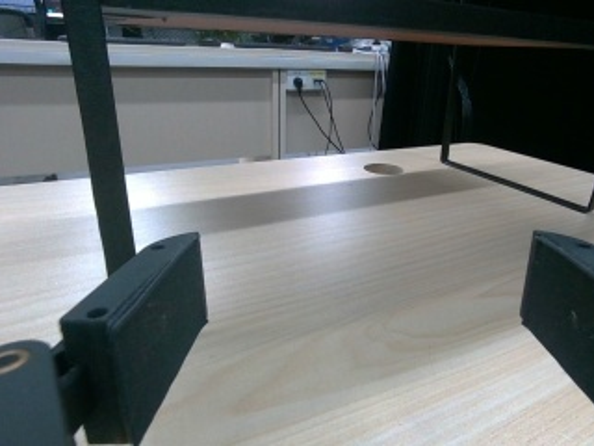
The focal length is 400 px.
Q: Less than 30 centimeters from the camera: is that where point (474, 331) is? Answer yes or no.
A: yes
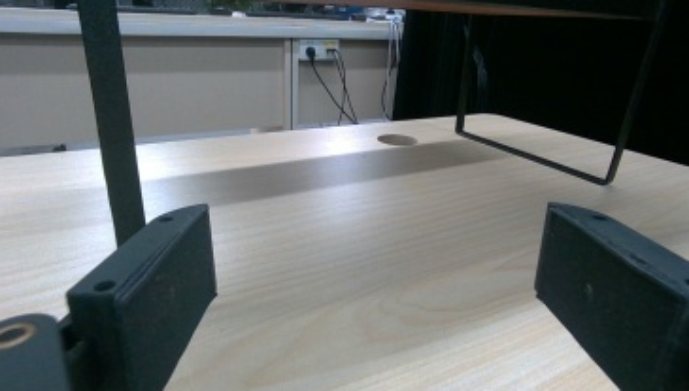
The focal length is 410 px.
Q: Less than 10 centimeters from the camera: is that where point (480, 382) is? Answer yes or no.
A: no
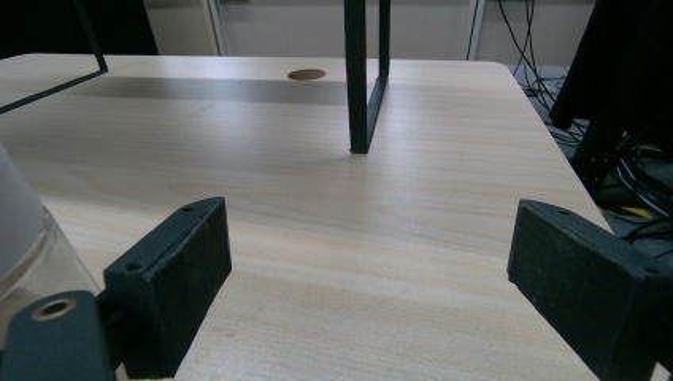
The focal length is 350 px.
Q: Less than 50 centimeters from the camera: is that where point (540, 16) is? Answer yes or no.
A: no
